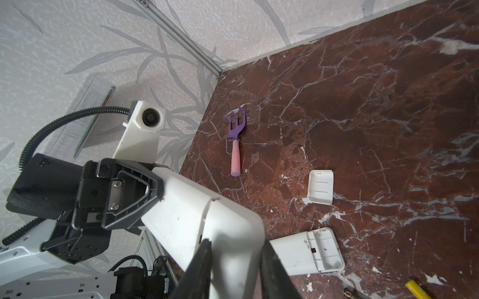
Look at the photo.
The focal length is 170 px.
* **the white battery cover length estimate:** 55 millimeters
* **the purple rake depth from viewpoint:** 510 millimeters
* **distance camera to the white battery cover:** 296 millimeters
* **line length the white battery cover at (320, 187) to the purple rake at (236, 137):** 276 millimeters
